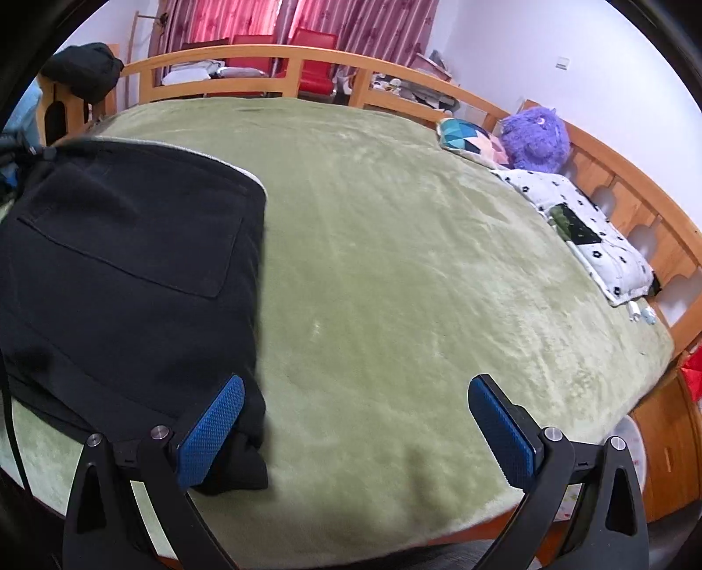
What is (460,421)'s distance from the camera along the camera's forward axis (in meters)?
0.19

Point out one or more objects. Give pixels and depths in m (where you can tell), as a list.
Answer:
- patterned cushion (465, 136): 0.811 m
- purple plush toy (535, 136): 0.789 m
- green blanket (395, 246): 0.327 m
- black pants (127, 263)
- wooden rail (272, 57)
- dotted pillow (584, 228): 0.556 m

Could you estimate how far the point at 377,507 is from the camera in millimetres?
138

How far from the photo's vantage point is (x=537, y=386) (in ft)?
0.76

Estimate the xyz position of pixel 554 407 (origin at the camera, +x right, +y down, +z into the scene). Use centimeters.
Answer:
(21.4, 11.7, 21.7)

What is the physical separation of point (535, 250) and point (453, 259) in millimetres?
258

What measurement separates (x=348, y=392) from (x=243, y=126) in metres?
0.68

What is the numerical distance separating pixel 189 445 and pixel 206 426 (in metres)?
0.01

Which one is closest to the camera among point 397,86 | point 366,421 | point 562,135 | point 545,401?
point 366,421

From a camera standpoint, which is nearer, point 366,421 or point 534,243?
point 366,421

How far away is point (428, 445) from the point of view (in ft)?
0.57

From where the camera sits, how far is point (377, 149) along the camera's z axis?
588 millimetres

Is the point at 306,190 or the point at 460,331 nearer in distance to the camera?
the point at 460,331

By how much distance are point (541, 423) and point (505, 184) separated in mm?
823

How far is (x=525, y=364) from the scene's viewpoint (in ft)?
0.81

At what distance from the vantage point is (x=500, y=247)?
40.5 centimetres

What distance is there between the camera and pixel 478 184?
2.059 feet

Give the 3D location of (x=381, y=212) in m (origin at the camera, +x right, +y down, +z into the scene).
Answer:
(0.036, -0.125, 0.378)
